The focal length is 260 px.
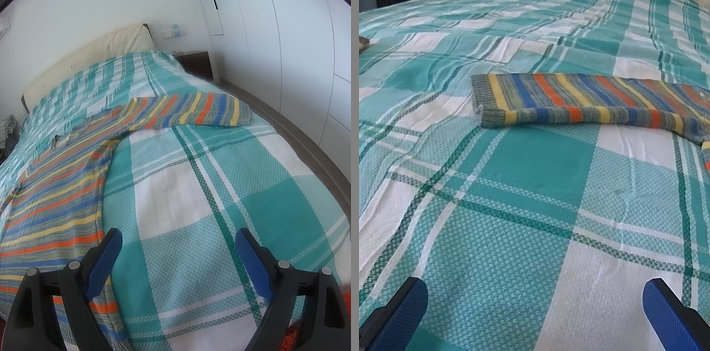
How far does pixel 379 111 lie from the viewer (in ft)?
0.74

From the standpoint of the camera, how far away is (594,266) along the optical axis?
134mm

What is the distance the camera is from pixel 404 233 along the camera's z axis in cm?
13.7

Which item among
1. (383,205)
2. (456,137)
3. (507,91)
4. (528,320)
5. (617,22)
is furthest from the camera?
(617,22)

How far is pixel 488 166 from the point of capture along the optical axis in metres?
0.18

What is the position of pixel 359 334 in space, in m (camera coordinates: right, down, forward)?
(-0.056, 0.048, 0.056)

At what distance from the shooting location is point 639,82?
0.32m

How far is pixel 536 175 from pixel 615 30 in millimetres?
603

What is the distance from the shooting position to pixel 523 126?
21.8 cm

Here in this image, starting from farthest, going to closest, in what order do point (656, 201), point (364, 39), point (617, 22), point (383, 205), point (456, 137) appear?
1. point (617, 22)
2. point (364, 39)
3. point (456, 137)
4. point (656, 201)
5. point (383, 205)

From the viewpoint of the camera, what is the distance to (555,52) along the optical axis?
1.121 ft

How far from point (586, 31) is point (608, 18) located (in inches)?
16.73

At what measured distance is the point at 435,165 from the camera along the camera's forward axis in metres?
0.18

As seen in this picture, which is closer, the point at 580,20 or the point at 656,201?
the point at 656,201

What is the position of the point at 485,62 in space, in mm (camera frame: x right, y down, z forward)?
(-63, -147, 309)

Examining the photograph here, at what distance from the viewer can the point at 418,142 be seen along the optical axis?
194 mm

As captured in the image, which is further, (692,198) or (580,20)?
(580,20)

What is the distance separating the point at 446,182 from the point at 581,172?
95 millimetres

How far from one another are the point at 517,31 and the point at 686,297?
0.49 metres

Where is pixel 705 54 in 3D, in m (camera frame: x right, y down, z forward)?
(0.582, -0.438, 0.683)

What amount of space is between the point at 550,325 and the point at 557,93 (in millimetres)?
218

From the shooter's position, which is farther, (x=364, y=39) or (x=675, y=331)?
(x=364, y=39)

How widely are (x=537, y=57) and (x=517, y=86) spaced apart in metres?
0.10
